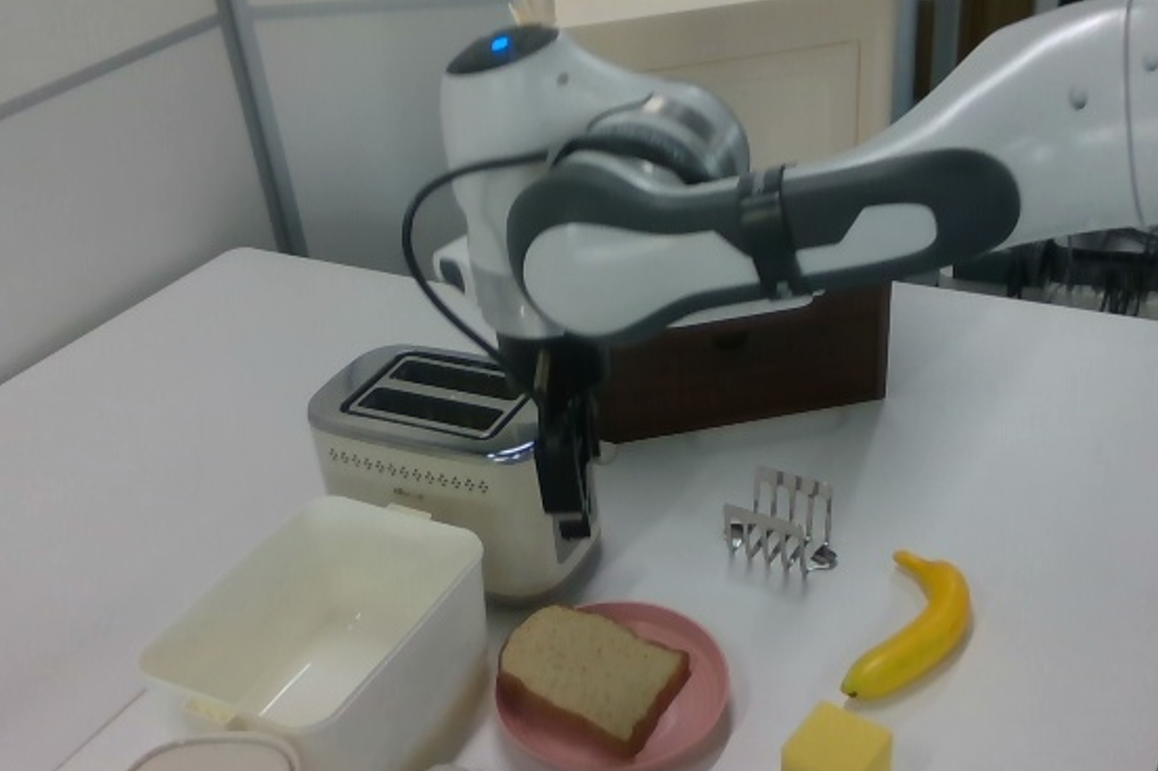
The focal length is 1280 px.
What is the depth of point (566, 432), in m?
0.85
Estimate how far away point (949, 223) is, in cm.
59.1
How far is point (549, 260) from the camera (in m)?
0.65
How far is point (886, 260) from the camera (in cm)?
60.9
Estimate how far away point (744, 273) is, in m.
0.63
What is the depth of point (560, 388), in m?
0.83
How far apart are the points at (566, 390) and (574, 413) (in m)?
0.03
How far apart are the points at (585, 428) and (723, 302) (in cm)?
24.2
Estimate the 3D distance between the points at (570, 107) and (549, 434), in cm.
22.2
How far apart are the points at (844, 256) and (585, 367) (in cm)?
25.6
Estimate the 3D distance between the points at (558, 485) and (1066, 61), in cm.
40.9
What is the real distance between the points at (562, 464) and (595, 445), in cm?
13.5
